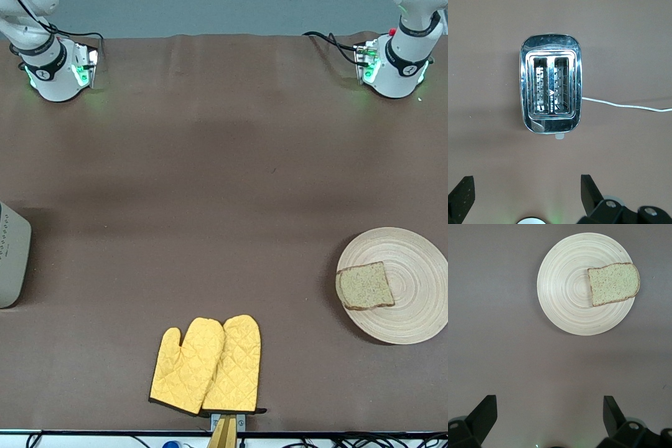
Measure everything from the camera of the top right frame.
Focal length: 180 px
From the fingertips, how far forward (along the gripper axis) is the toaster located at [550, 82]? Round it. about 30cm
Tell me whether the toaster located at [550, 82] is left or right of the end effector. right
